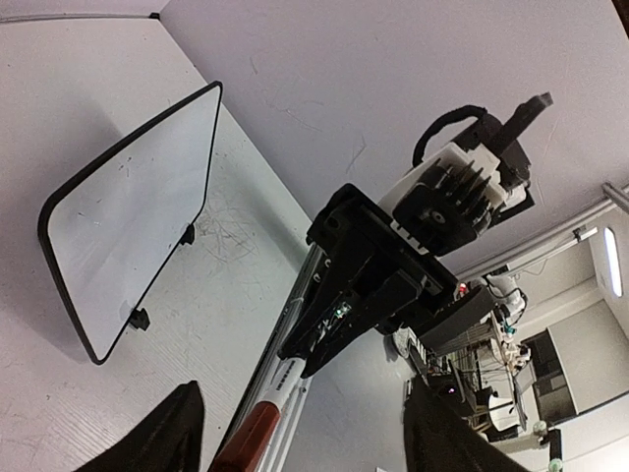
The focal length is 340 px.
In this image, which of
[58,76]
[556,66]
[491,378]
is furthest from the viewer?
[491,378]

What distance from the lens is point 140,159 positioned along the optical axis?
256mm

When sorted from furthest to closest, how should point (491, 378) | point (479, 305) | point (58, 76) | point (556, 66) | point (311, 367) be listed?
point (491, 378) > point (479, 305) > point (556, 66) > point (58, 76) > point (311, 367)

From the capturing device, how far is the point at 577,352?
3.579 meters

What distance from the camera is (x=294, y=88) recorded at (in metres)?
0.739

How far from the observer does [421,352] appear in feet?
3.385

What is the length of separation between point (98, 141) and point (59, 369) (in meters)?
0.324

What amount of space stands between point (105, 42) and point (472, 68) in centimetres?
76.6

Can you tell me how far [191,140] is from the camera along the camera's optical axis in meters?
0.357

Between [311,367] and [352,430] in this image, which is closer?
[311,367]

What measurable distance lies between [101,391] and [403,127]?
744mm

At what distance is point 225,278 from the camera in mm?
520

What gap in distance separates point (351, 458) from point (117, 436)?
0.443 meters

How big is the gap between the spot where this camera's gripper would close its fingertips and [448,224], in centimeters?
9.6

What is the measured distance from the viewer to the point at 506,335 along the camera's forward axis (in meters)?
2.611

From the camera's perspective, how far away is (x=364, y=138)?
0.757 m

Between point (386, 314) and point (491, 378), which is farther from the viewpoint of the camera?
point (491, 378)

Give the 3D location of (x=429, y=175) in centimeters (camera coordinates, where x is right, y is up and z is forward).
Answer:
(5.0, 2.2, 12.9)

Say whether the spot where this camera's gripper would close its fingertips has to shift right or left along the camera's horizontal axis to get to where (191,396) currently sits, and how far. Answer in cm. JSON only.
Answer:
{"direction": "left", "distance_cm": 3.3}

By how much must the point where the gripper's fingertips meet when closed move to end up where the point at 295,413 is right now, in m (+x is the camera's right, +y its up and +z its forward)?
(-0.017, -0.238, 0.382)

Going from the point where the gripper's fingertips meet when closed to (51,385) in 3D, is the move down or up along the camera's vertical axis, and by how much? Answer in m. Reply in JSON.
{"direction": "down", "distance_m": 0.103}

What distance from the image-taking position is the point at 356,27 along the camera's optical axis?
64.1 cm

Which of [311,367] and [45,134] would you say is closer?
[311,367]

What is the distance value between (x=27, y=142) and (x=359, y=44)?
657 millimetres

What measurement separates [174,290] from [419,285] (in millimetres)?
352

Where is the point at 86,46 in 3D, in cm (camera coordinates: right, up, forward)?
(-40.1, 33.5, 45.9)

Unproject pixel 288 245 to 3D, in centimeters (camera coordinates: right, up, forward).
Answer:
(-3.8, -3.3, 71.6)
